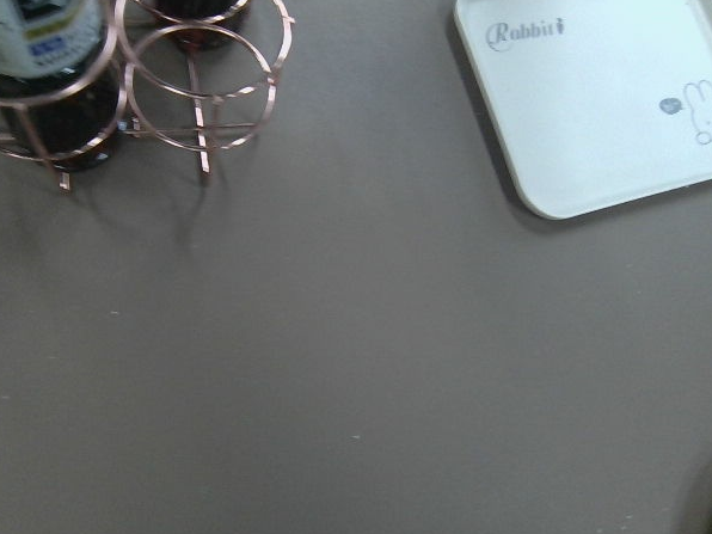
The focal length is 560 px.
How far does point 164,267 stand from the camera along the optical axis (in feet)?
1.11

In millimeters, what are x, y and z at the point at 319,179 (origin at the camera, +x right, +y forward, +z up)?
(-25, 388, 61)

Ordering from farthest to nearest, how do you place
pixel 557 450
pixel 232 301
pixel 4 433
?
1. pixel 557 450
2. pixel 232 301
3. pixel 4 433

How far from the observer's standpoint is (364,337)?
1.221 ft

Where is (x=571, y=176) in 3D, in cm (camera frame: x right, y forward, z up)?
(17.6, 45.9, 7.4)

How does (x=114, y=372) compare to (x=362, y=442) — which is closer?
(x=114, y=372)

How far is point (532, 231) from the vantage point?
17.19 inches

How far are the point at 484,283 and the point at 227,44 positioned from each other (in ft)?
0.82

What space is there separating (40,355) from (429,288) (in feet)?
0.81

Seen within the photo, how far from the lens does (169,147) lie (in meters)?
0.36

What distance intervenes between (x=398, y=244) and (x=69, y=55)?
23.0 cm

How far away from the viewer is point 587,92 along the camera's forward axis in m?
0.49

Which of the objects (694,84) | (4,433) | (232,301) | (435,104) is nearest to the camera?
(4,433)

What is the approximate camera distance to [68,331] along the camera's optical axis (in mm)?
313

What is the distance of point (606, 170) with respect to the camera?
473 millimetres

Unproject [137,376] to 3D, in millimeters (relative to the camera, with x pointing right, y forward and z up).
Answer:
(-127, 320, -64)

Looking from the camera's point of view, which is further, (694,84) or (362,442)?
(694,84)

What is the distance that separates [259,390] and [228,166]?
0.15 meters

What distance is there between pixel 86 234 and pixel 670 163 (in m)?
0.48

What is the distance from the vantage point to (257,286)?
357mm

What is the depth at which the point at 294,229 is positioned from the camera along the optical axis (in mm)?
374

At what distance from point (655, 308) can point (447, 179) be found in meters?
0.21

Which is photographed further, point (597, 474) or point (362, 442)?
point (597, 474)
